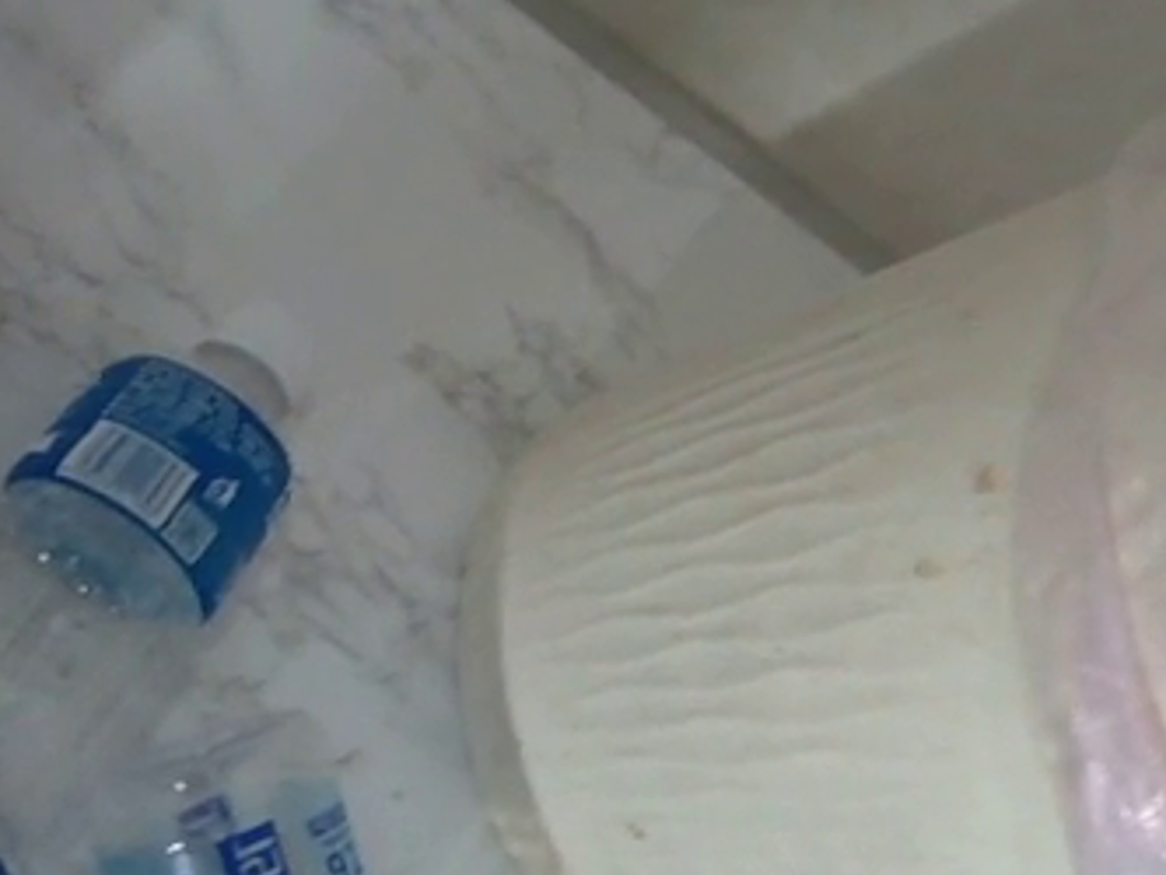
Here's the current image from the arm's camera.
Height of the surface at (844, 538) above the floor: 17.4 cm
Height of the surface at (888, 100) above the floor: 5.8 cm
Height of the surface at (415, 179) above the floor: 0.0 cm
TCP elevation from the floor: 30.0 cm
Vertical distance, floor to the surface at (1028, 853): 20.9 cm
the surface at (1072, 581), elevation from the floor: 23.6 cm
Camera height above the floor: 37.4 cm
